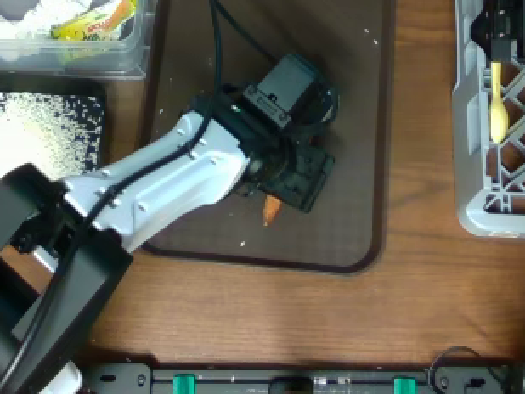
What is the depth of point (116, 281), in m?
0.457
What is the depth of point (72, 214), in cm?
47.2
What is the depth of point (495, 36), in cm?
71.6
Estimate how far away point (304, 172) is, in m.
0.794
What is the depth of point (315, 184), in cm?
78.7
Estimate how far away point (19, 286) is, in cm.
47.8
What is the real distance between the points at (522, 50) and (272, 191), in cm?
28.1
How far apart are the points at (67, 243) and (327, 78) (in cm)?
31.4
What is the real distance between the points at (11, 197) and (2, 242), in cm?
2.6
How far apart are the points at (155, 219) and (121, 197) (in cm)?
3.7
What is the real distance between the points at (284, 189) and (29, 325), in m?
0.390
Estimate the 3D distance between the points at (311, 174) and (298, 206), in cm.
3.5
